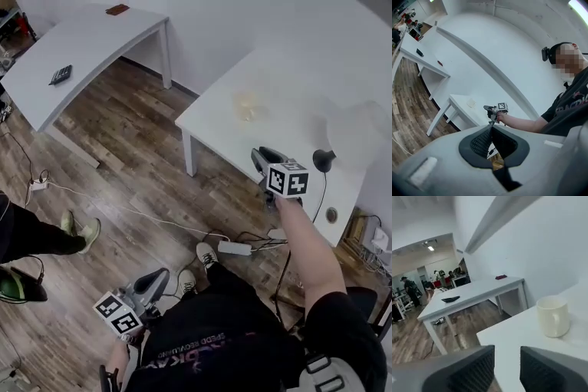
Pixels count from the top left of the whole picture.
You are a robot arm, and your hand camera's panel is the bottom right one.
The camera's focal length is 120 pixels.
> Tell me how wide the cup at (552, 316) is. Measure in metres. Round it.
0.08m.
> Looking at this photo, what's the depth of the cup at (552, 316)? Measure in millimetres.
267mm.
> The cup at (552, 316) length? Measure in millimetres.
115mm.
